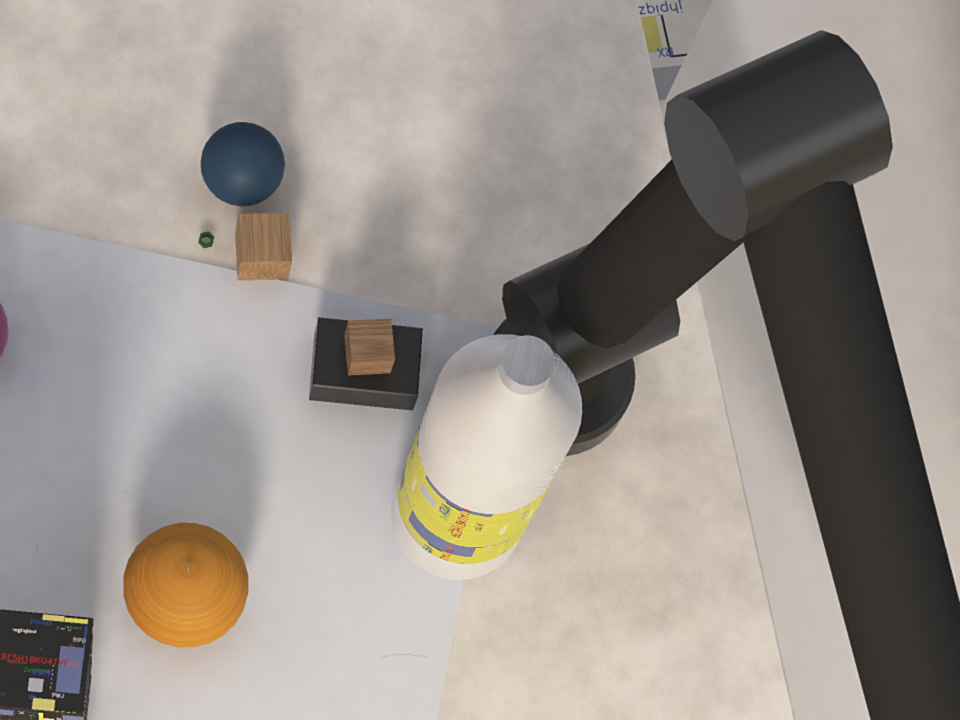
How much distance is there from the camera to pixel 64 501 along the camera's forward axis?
185.2 cm

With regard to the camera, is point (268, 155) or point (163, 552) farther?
point (268, 155)

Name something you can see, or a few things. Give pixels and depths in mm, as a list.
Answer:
- block [367,386]: 1873 mm
- bottle [485,454]: 1644 mm

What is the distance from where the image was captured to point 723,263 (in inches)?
90.04

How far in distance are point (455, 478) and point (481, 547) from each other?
121mm

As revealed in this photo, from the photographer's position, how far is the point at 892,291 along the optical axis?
6.224 ft

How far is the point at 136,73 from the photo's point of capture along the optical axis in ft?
6.432

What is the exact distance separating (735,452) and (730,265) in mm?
367

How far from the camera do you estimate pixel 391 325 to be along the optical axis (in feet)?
6.101

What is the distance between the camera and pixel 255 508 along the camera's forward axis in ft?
6.128

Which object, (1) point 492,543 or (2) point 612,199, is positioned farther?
(2) point 612,199

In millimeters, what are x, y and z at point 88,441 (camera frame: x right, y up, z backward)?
(-257, -53, -1867)

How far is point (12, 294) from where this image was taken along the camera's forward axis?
189.4cm

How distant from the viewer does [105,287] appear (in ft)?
6.247

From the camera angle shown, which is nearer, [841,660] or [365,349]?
[365,349]

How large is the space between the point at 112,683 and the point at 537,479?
0.333m

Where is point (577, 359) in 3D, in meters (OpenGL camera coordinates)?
(0.060, 0.000, -1.749)

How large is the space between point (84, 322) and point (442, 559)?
290 mm
